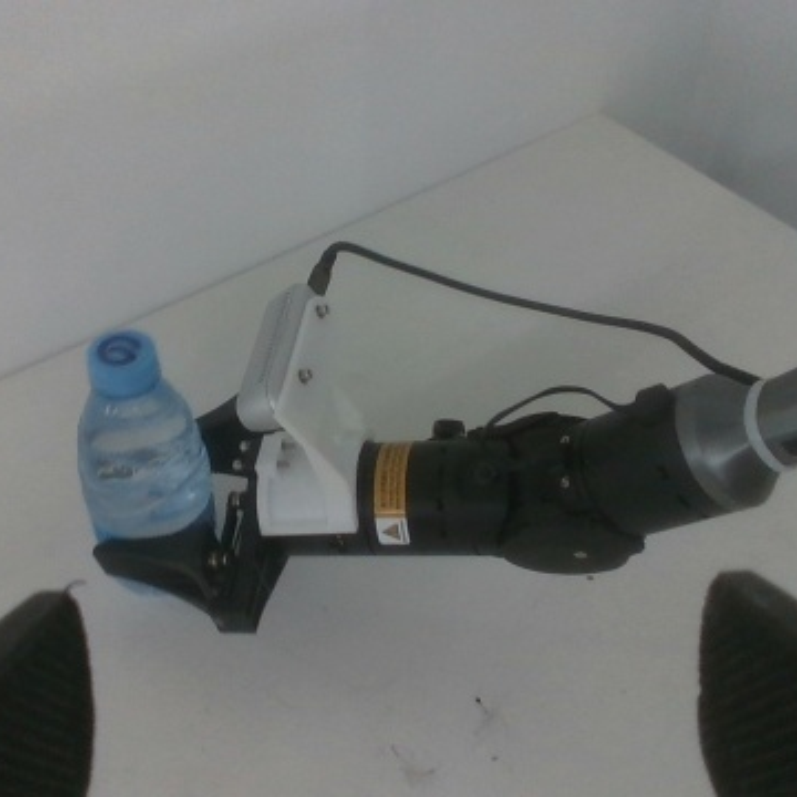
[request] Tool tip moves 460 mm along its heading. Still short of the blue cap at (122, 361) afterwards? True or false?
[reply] False
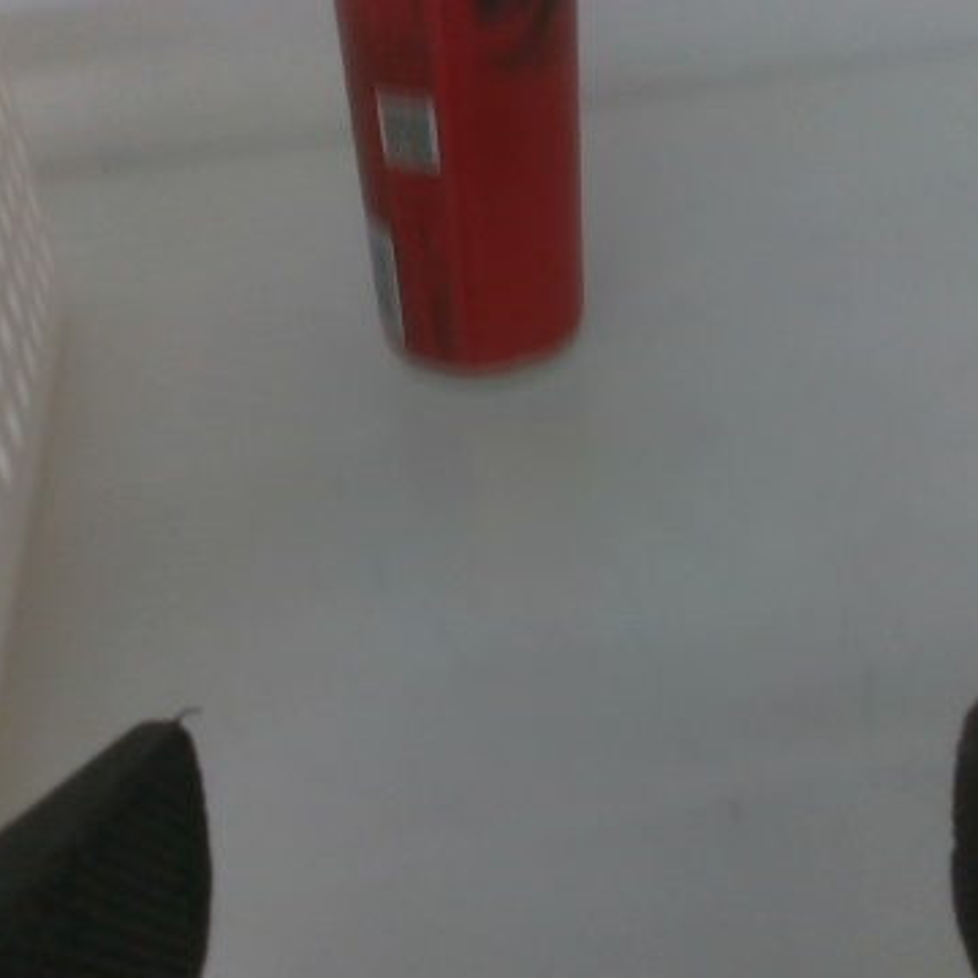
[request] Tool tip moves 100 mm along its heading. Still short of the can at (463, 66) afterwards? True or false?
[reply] True
